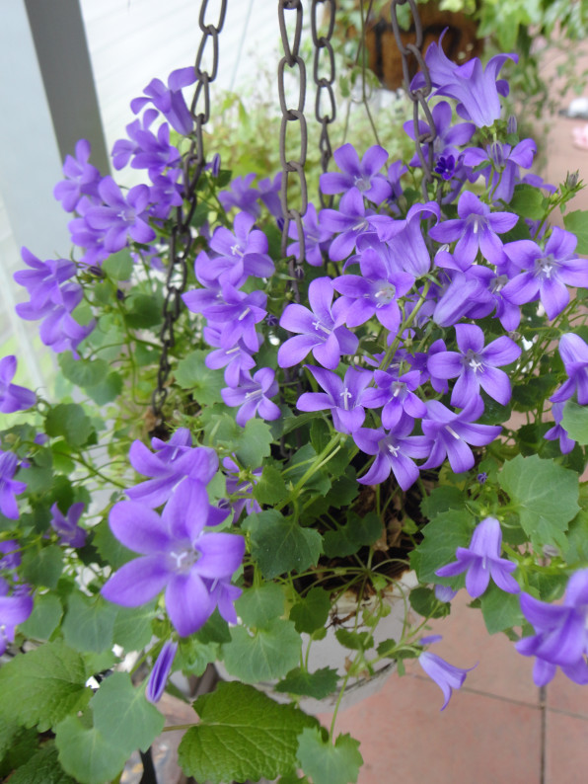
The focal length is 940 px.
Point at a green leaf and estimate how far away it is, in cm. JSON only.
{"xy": [542, 497], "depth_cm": 32.1}
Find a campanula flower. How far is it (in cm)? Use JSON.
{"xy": [173, 557], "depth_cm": 24.9}
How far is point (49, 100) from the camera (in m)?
0.469
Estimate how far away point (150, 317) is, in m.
0.437
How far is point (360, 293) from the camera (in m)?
0.309
